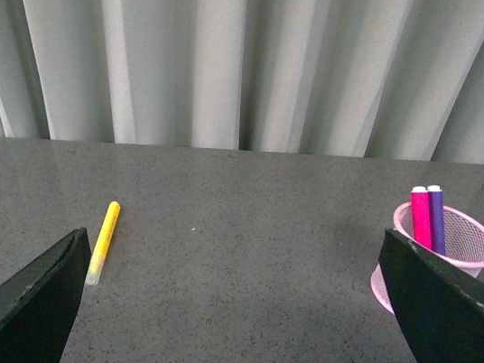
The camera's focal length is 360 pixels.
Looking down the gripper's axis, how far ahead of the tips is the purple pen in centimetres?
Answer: 22.9 cm
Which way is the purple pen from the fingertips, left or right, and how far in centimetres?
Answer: 23.8 cm to the right
